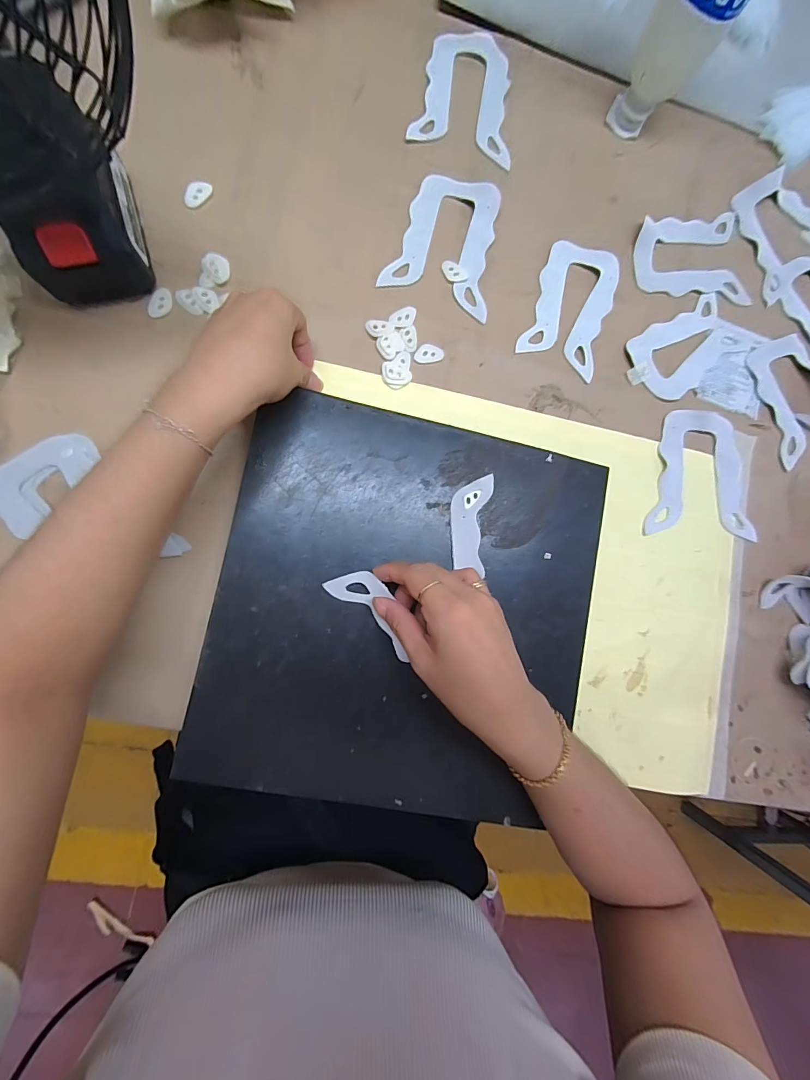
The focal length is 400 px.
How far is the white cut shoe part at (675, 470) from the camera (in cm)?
37.9
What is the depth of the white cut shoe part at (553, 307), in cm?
37.3
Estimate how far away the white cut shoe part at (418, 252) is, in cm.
35.9
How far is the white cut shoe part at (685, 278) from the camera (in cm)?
39.5
